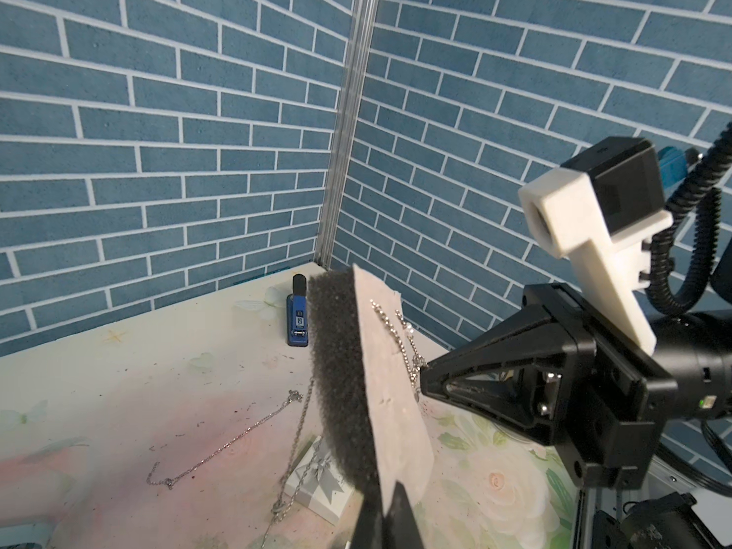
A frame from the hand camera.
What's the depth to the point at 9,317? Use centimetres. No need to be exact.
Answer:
Roughly 46 cm.
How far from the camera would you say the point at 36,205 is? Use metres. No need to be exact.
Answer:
0.44 m.
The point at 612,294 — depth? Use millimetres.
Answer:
Depth: 148 mm.
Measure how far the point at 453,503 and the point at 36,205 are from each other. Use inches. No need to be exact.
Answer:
I get 25 in.
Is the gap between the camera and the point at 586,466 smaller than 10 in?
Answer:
Yes.
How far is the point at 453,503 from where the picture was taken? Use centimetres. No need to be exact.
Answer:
42 cm from the camera.
